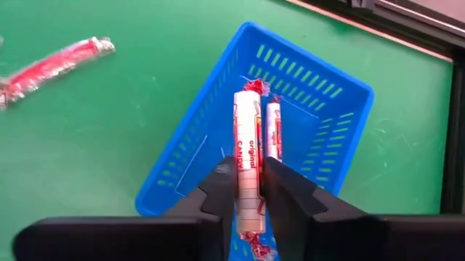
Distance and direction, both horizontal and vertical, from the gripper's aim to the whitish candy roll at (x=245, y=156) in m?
left: 0.005; up: 0.009

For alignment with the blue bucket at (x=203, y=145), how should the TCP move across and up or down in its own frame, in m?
left: 0.036; down: 0.031

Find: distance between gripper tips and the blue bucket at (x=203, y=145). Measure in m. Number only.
0.110

